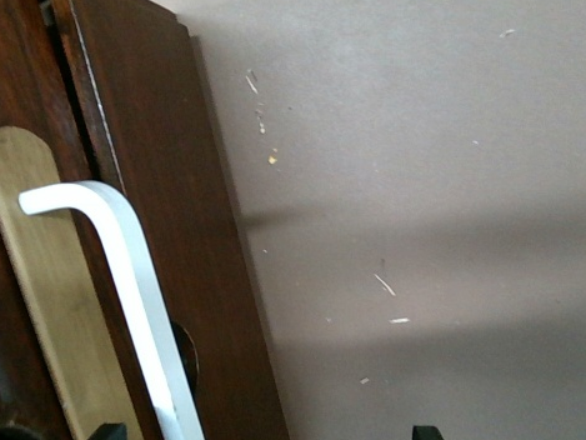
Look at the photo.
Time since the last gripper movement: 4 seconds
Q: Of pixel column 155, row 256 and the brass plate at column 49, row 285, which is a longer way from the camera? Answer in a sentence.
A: Comparing how far pixel column 155, row 256 and the brass plate at column 49, row 285 are from the camera, the farther is pixel column 155, row 256.
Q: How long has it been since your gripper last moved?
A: It has been 4 seconds since my gripper last moved.
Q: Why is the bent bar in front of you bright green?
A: The bent bar isn't green; it is white or silvery.
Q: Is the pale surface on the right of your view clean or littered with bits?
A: It is littered with a few small bits and marks.
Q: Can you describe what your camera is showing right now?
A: I see a dark brown wooden piece with a pale bent handle over a tan or brass-coloured strip, beside a greyish surface dotted with small scraps.
